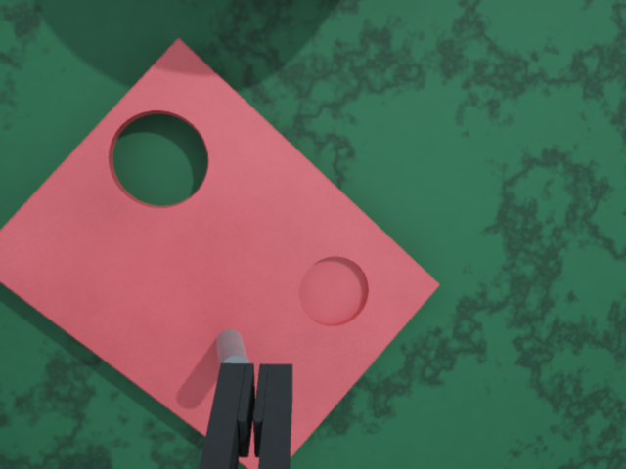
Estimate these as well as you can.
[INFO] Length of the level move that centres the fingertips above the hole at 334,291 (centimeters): 3.9
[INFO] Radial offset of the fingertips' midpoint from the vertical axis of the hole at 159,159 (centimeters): 5.2
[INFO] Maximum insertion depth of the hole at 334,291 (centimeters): 0.4
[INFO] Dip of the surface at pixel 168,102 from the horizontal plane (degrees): 0
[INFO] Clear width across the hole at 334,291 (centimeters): 2.7
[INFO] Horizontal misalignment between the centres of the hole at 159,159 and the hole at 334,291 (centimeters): 7.9
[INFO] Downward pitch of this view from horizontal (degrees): 76
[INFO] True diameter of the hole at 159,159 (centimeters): 3.3
